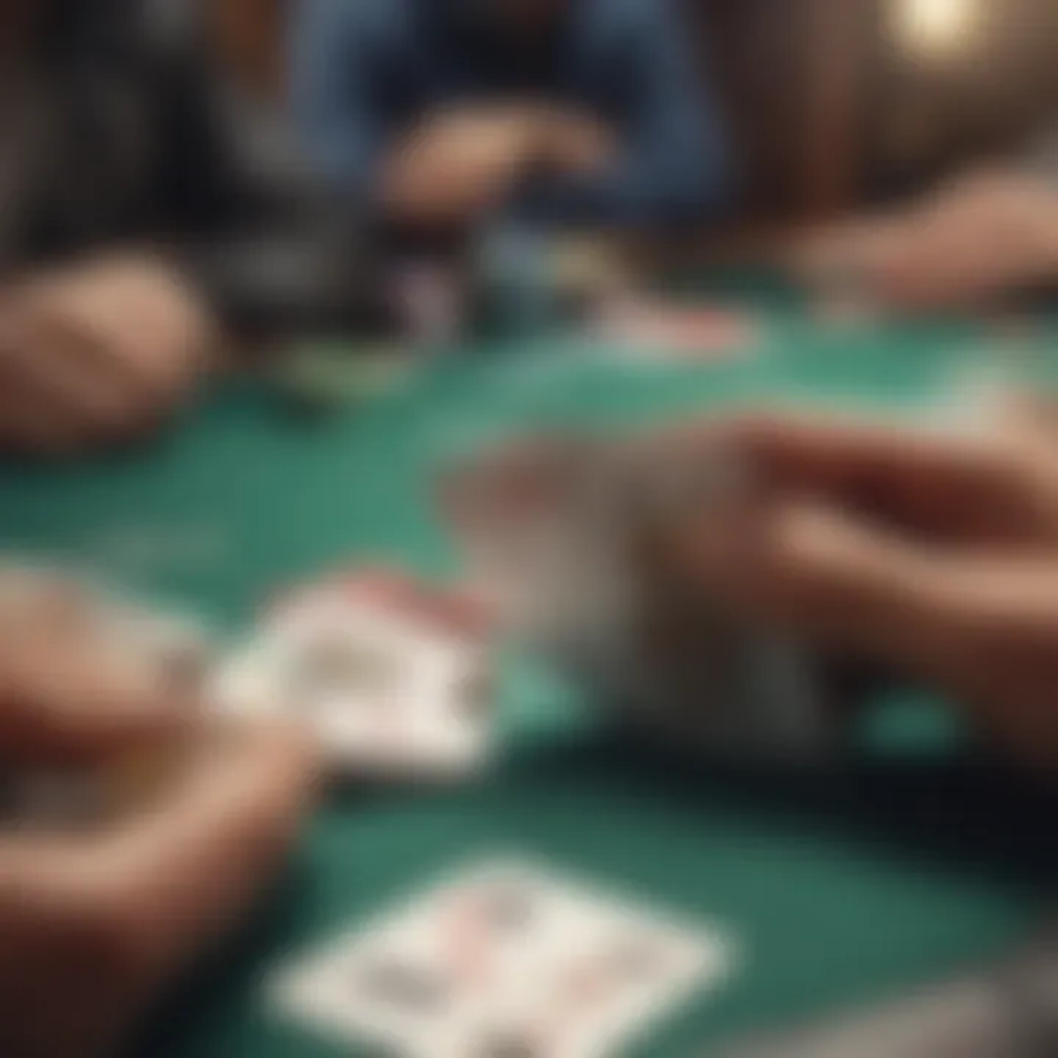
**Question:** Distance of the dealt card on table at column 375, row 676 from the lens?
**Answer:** 82.4 cm

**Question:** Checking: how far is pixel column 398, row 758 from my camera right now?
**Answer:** 77.5 cm

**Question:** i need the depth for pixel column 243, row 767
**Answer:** 71.7 cm

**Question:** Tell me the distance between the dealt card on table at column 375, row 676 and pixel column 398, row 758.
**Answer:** 5.2 cm

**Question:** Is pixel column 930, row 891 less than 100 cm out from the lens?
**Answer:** Yes

